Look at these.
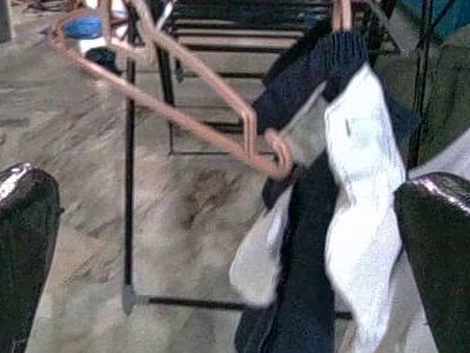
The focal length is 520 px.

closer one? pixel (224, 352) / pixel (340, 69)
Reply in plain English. It looks like pixel (340, 69) is nearer.
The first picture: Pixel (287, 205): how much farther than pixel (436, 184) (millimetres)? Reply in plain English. Approximately 340 millimeters.
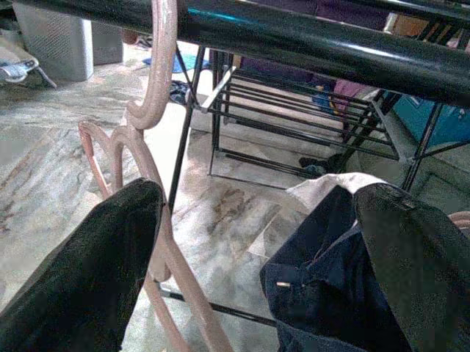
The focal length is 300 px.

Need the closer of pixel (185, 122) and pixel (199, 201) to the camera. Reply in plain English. It's pixel (185, 122).
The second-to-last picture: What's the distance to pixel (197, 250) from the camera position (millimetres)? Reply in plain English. About 1260 millimeters.
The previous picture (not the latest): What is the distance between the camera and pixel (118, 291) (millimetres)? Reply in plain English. Its depth is about 1127 millimeters.
